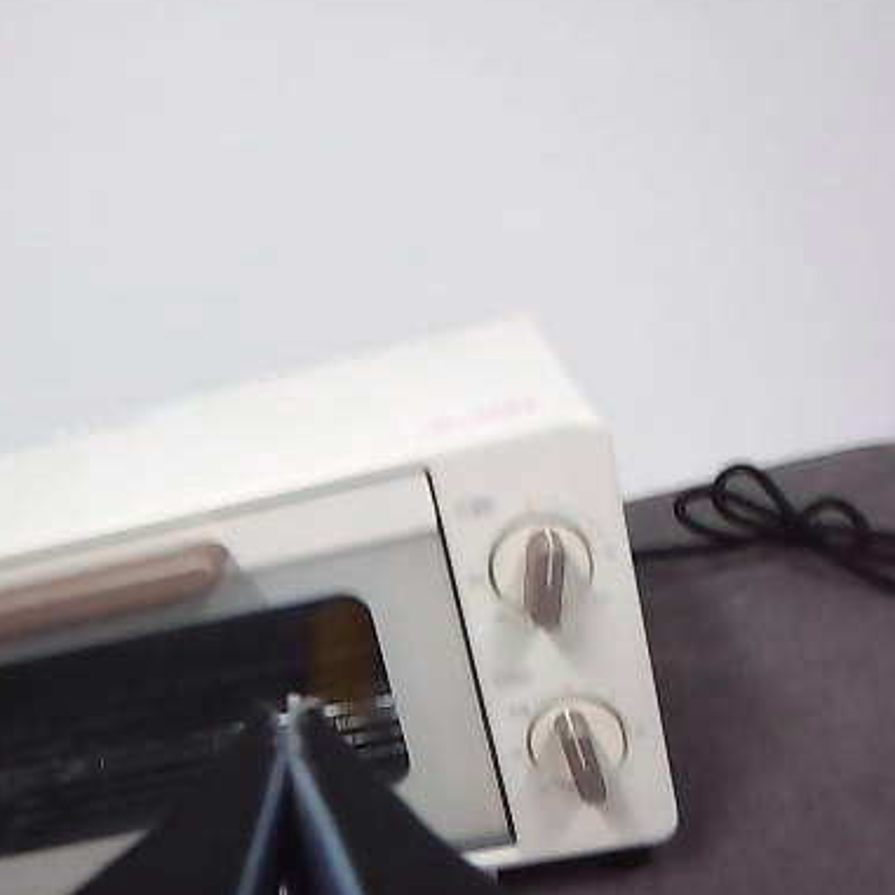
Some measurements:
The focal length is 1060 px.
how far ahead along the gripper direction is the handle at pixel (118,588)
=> 22.9 centimeters
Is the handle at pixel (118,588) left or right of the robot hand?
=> Left
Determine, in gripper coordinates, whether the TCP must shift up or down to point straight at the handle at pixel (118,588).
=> Down
